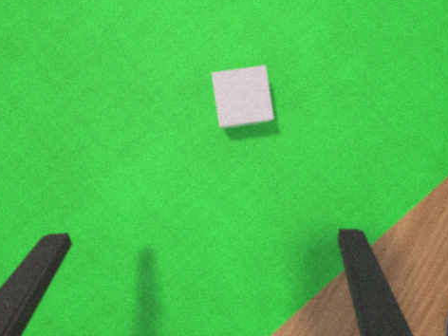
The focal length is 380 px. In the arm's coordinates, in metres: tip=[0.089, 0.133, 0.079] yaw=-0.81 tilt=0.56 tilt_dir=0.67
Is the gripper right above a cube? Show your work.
Cube: pixel (242, 97)
Where the gripper would land: (217, 200)
Gap right in the picture ~ 0.013 m
Gap up in the picture ~ 0.051 m
Picture right, in the arm's axes = (cos(yaw), sin(yaw)) = (cos(-0.81), sin(-0.81)) = (0.689, -0.724)
Picture up, in the arm's axes = (-sin(yaw), cos(yaw)) = (0.724, 0.689)
Move = gap right * picture right + gap up * picture up = 0.013 * (0.689, -0.724) + 0.051 * (0.724, 0.689) = (0.046, 0.026) m
Target = tip + move = (0.089, 0.133) + (0.046, 0.026) = (0.135, 0.159) m
Length of the move = sqrt(0.046**2 + 0.026**2) = 0.053 m
Lined up (within 0.02 m)? 0.053 >= 0.02, so no
